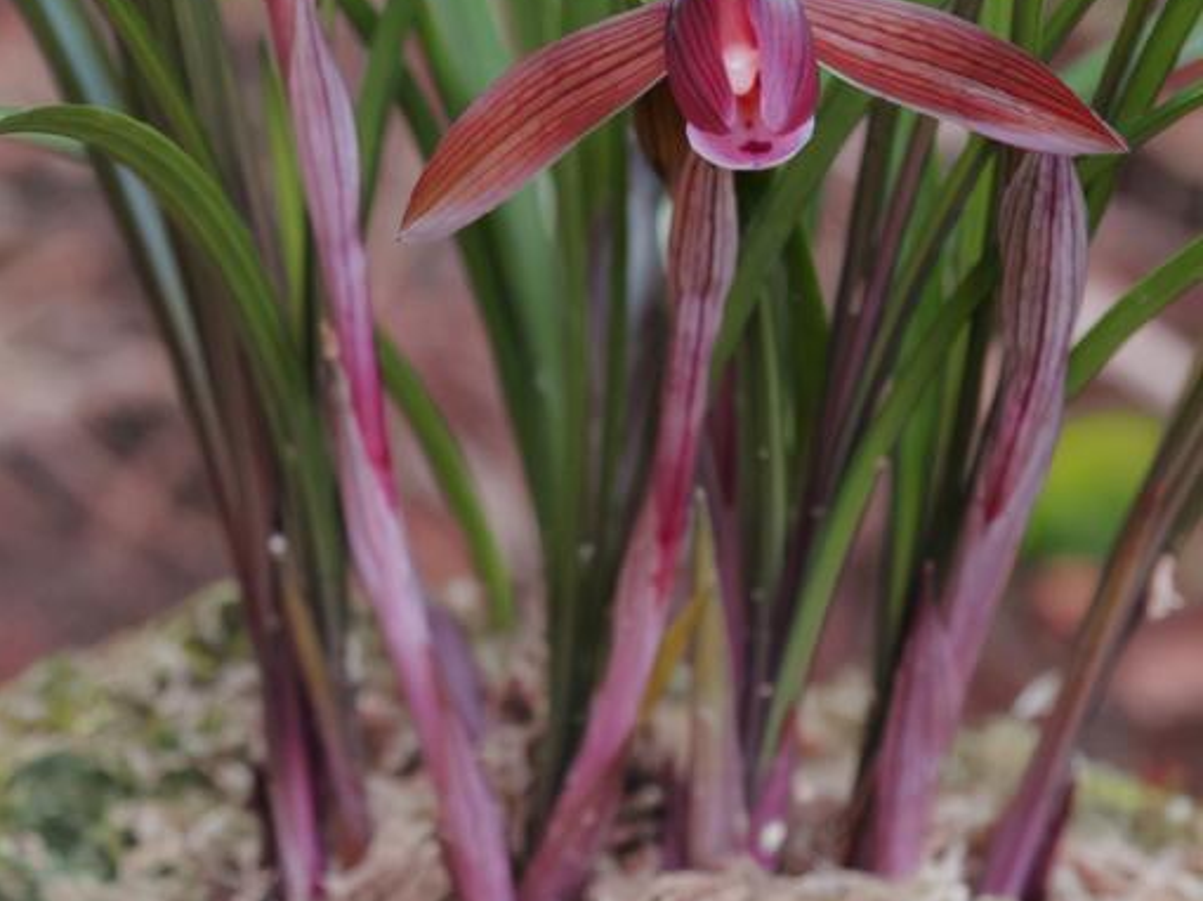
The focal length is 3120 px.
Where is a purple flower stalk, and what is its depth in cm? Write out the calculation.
Pixel: (989, 510)
Edges: (890, 871), (1074, 171)
Apparent span = sqrt((1074 - 890)**2 + (871 - 171)**2) = 724 px
Actual span ~ 6.1 cm
Distance from the camera = focal length * actual span / apparent span = 3120 * 6.1 / 724 = 26.3 cm
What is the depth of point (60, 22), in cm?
27.6
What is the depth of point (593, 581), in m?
0.28
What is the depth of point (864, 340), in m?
0.26
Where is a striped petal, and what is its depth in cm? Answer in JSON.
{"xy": [949, 71], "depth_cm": 22.5}
